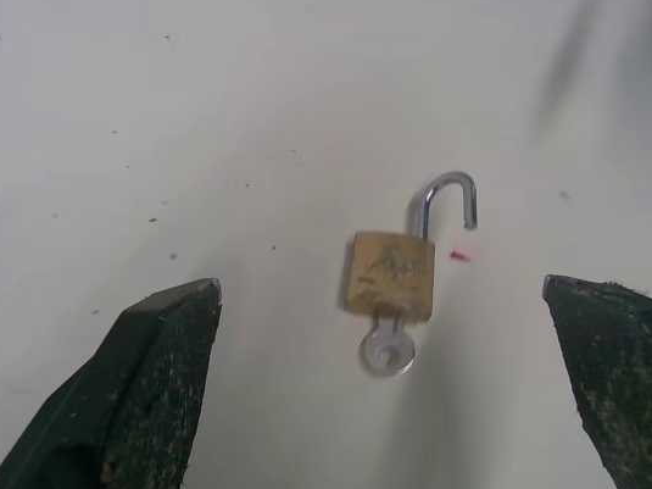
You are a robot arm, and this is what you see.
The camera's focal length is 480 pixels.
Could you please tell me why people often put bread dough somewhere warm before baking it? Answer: Warmth helps the yeast become more active, so the dough rises faster.
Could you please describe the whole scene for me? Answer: An open brass padlock with a key in it lies on a pale surface scattered with small dark specks, with a little red mark nearby. Two dark, worn gripper fingers reach in from the lower left and right sides.
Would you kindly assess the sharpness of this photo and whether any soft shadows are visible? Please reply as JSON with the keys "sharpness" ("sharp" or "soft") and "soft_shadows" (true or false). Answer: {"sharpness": "soft", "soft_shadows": true}
How much distance separates the camera from the key at (389, 348), in inches? Answer: 5.1 inches
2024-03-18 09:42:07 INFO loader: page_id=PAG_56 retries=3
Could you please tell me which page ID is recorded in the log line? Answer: The page ID is PAG_56.
How far does the camera sit from the brass padlock at (389, 274), in inches? Answer: 5.3 inches
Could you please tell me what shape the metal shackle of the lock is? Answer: The shackle is curved like an upside-down U or a hook.
